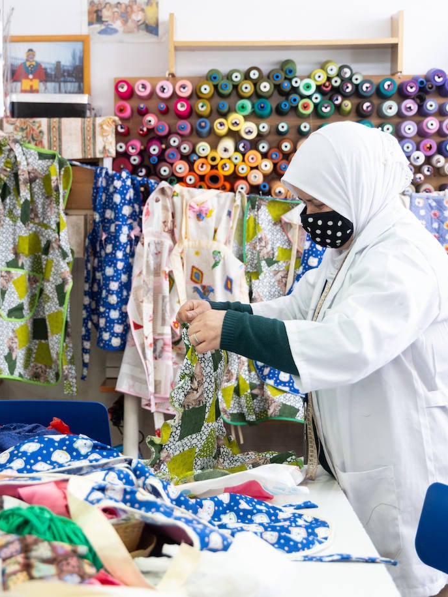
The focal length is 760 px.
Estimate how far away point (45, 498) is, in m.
1.262
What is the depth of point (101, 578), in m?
1.041
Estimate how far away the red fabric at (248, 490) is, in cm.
170.2
